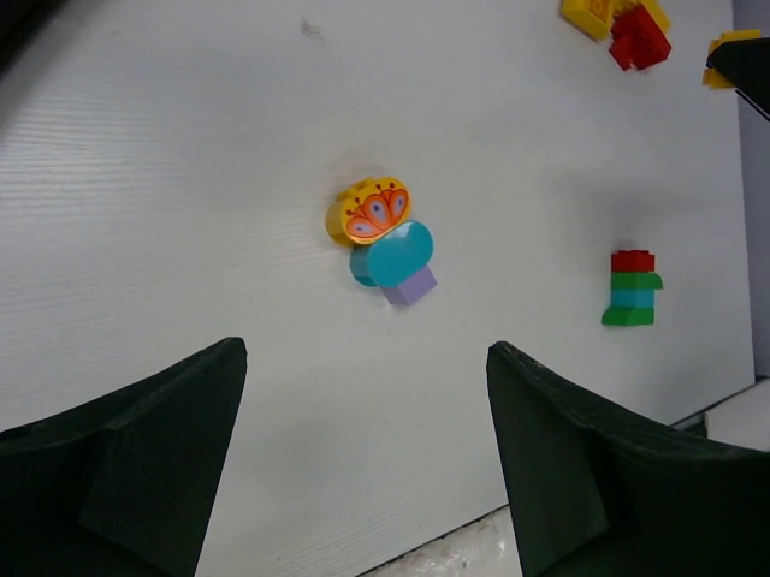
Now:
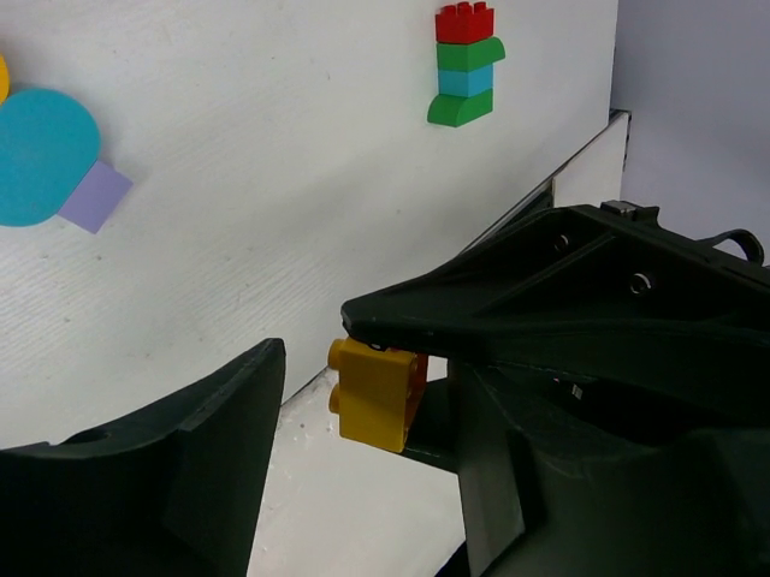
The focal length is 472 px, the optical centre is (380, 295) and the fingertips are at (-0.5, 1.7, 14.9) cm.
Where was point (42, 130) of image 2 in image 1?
[412, 244]
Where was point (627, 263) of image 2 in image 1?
out of view
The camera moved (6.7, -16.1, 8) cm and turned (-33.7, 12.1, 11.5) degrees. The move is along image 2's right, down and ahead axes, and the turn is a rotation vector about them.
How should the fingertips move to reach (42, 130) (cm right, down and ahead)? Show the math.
In image 1: (412, 244)
Lens distortion: small
With the camera's turn undone = (412, 244) rotated by (33.7, -12.1, -11.5) degrees = (255, -97)
Shift in y = -97 - 130 = -227 px
Pixels from centre = -97 - 295 = -392 px
Depth = (focal length * move down - pixels from centre * move ahead) / shift = (472 * (-16.1) - (-392) * 8) / (-227) = (-7599.2 - (-3136)) / (-227) = -4463.2 / (-227) = 19.7 cm
Right of the camera: about -14.3 cm
Down from the camera: about -7.0 cm
From the fingertips = (right, down, depth) - fingertips = (-14.3, -7.0, 19.7) - (-0.5, 1.7, 14.9) = (-13.8, -8.7, 4.8) cm
Would the fingertips close on that exact spot? no
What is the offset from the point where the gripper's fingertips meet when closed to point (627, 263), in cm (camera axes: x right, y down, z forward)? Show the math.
In image 1: out of view, so can't triangulate
Depth by eye: about 13.0 cm
Right of the camera = (x - centre x) * depth / focal length = (627 - 380) * 13.0 / 472 = 6.8 cm
Down from the camera = (y - centre y) * depth / focal length = (263 - 295) * 13.0 / 472 = -0.9 cm
From the fingertips = (right, down, depth) - fingertips = (6.8, -0.9, 13.0) - (-0.5, 1.7, 14.9) = (7.3, -2.6, -1.9) cm
Would the fingertips close on that exact spot? no
